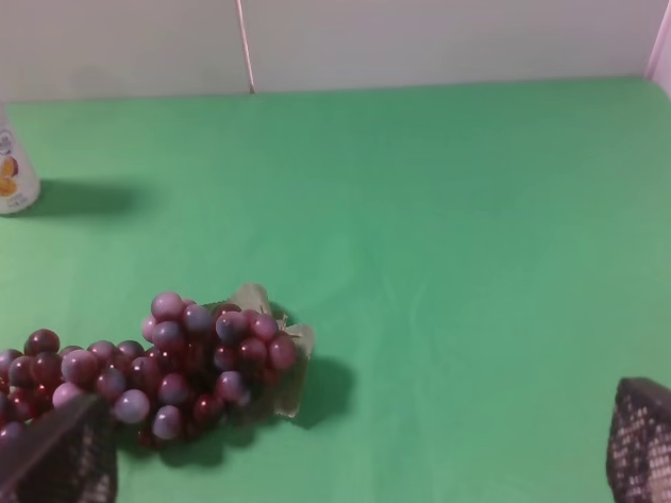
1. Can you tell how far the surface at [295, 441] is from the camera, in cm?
38.6 centimetres
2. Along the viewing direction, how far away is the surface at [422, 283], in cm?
47.5 centimetres
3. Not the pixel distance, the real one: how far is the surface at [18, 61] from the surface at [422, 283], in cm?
46.2 centimetres
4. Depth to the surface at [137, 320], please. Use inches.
18.0 inches
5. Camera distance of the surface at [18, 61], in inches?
25.1 inches
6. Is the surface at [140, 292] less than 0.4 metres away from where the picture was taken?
Nope
